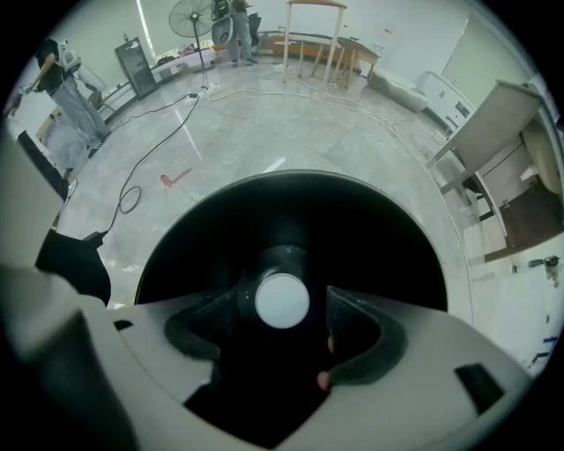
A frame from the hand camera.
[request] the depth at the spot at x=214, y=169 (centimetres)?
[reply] 38.8 cm.
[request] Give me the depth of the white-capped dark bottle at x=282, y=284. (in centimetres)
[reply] 8.9 cm.
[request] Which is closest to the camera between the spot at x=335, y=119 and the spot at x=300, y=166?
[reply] The spot at x=300, y=166.
